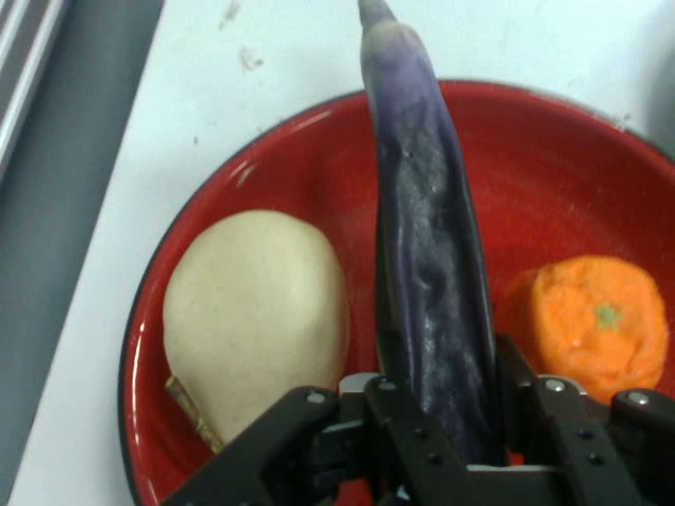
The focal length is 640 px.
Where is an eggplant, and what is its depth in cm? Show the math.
Location: (437, 348)
Endpoints: (377, 237), (477, 228)
Span in pixels = sqrt((477 - 377)^2 + (237 - 228)^2) = 100 px
True span ≈ 2.7 cm
Distance from the camera = focal length * true span / span in pixels = 640 * 2.7 / 100 = 17.3 cm
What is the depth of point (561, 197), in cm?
28.5
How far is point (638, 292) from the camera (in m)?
0.218
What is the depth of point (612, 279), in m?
0.221
